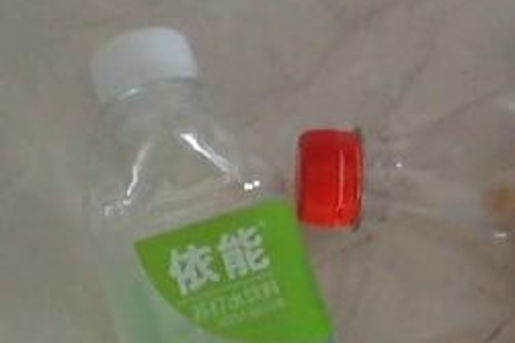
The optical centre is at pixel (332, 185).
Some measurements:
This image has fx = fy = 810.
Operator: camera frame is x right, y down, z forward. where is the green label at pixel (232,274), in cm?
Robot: (-2.7, 2.4, 21.6)
